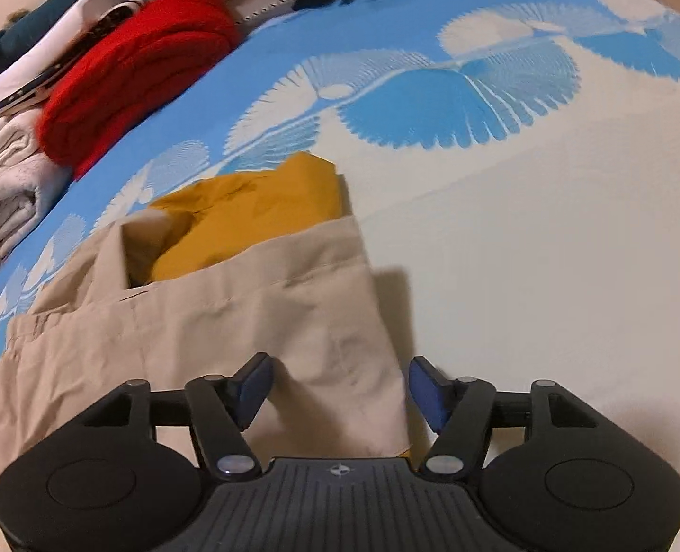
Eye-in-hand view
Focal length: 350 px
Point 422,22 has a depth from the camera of 43.2 centimeters.
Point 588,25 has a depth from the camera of 28.9 centimeters.
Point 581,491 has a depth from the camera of 4.3 centimeters.
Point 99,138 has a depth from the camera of 71.4 centimeters.
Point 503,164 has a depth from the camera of 22.8 centimeters.
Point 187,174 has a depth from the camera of 43.5 centimeters.
